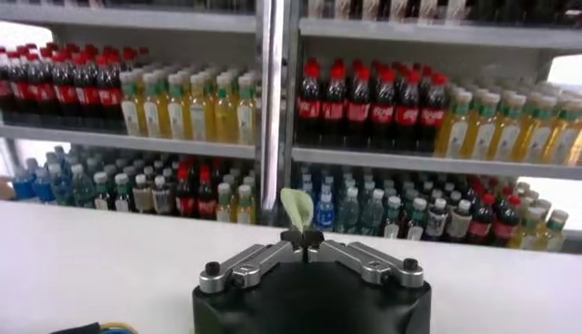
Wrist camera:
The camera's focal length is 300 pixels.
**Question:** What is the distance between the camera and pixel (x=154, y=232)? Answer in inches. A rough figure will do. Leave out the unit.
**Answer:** 15

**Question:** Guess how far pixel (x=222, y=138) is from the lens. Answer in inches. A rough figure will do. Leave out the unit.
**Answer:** 37

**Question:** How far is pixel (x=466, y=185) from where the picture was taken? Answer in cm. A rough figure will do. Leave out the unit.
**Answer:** 103

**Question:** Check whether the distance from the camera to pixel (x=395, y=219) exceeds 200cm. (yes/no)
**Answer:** No

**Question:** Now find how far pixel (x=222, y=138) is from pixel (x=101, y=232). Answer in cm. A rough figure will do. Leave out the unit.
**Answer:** 59

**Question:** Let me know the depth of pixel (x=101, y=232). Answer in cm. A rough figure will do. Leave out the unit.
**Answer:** 37

